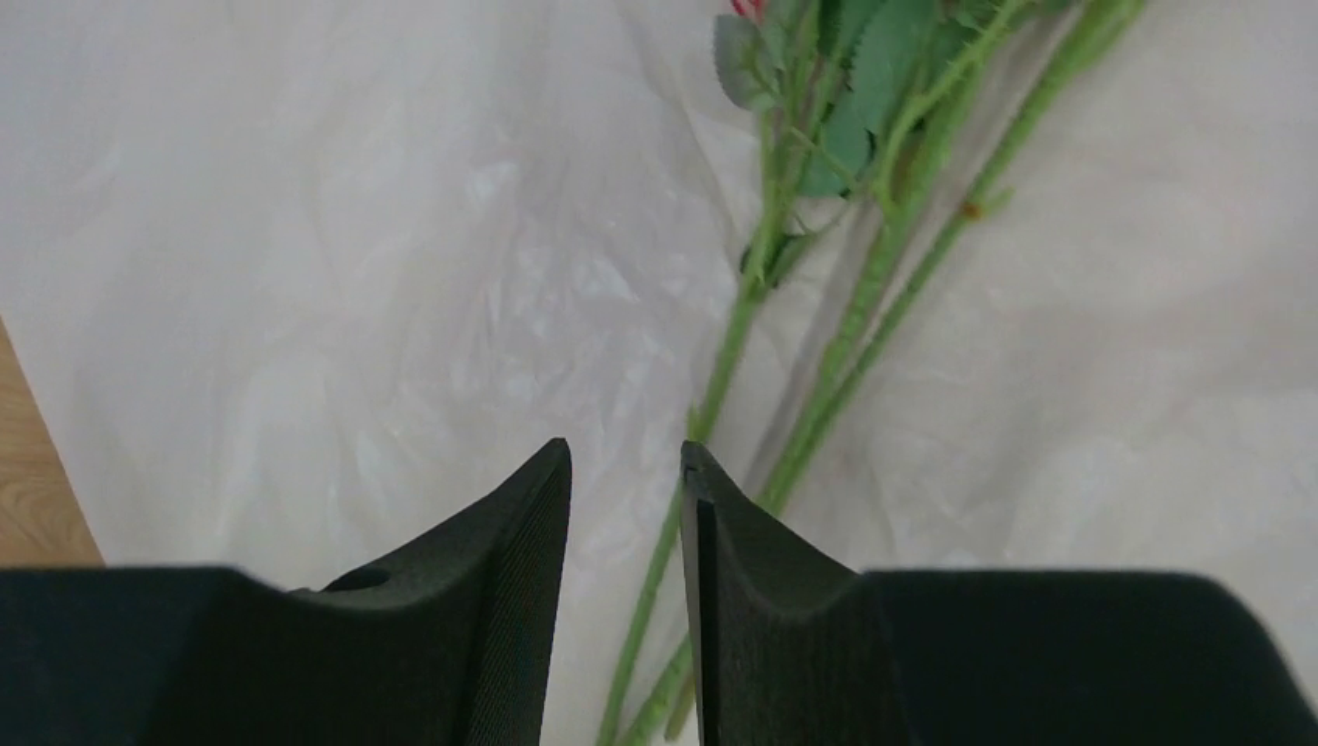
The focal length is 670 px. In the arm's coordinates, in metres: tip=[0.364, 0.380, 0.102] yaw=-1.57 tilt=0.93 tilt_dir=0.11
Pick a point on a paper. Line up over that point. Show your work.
Paper: at (376, 216)
Where the gripper would land: (666, 440)
Error right in the image ≈ -0.100 m
Error up in the image ≈ 0.077 m
Image right, in the arm's axes = (cos(yaw), sin(yaw)) = (cos(-1.57), sin(-1.57)) = (0.001, -1.000)
Image up, in the arm's axes = (-sin(yaw), cos(yaw)) = (1.000, 0.001)
Move = error right × image right + error up × image up = -0.100 × (0.001, -1.000) + 0.077 × (1.000, 0.001) = (0.077, 0.100) m
New position = tip + move = (0.364, 0.380) + (0.077, 0.100) = (0.441, 0.480) m
Distance to move = √(0.077² + 0.100²) = 0.126 m
Lined up before the move (within 0.02 m)? 0.126 ≥ 0.02, so no
